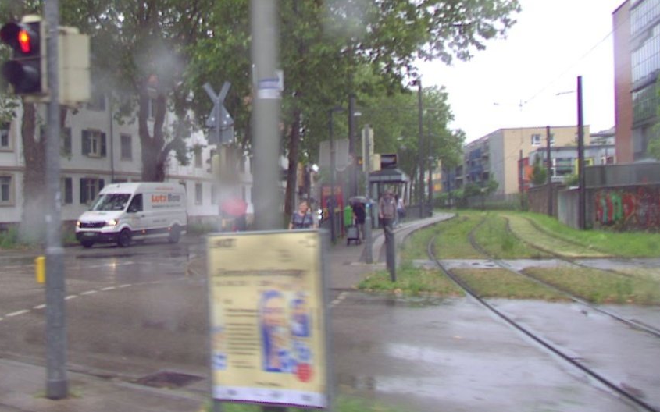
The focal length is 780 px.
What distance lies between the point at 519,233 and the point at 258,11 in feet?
67.5

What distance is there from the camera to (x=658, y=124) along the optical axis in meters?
53.4

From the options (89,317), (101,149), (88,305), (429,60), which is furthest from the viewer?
(101,149)

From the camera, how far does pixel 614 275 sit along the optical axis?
1566 centimetres

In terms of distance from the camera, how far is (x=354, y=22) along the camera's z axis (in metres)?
3.98

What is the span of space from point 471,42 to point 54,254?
22469 millimetres

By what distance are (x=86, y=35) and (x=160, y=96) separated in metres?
1.93

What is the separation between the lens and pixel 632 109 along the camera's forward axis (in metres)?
71.3

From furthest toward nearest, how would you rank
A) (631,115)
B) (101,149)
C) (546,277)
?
(631,115) > (101,149) > (546,277)

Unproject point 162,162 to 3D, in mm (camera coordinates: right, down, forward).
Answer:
(-8412, -2117, 38395)

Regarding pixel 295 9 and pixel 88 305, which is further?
pixel 88 305

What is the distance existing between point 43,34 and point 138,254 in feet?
82.9

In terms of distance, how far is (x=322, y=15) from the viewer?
4.04 m

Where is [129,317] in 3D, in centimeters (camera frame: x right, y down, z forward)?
(-255, 139, 962)

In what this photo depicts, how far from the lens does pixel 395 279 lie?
14481mm

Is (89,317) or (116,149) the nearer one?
(89,317)

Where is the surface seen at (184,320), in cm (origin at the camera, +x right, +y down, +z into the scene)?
(-181, 139, 957)

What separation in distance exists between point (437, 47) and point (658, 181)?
31.1 ft

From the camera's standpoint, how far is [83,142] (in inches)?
1818

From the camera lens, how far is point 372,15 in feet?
12.9

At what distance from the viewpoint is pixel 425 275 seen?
16464mm

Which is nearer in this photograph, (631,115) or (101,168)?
(101,168)

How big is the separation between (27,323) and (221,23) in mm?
6195
